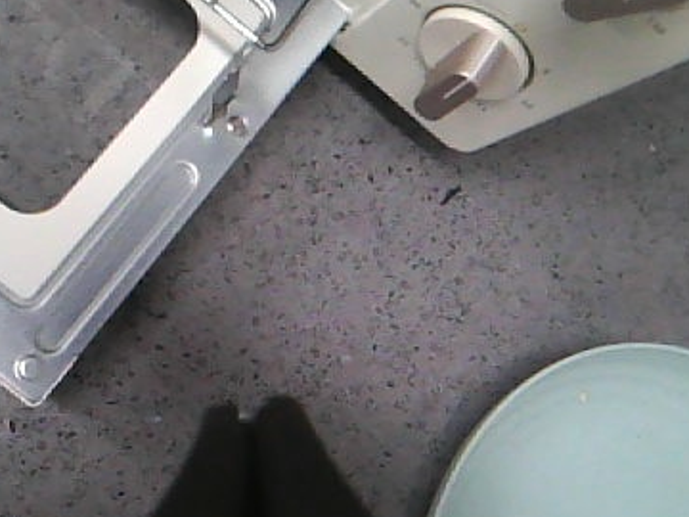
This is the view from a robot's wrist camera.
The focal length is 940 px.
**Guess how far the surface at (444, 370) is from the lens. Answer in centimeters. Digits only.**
35.4

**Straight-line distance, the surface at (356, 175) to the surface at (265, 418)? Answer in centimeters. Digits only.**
24.6

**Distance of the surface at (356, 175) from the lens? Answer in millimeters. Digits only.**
351

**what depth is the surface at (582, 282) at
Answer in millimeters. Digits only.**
387

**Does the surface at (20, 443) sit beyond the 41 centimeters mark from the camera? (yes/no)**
No.

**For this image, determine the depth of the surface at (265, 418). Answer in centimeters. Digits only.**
11.0

